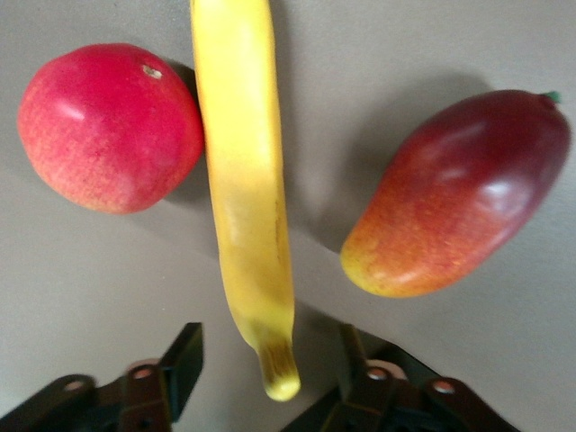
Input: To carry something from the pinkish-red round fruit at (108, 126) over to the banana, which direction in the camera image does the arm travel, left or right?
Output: right
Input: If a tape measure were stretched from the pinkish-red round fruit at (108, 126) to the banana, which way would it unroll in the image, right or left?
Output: right
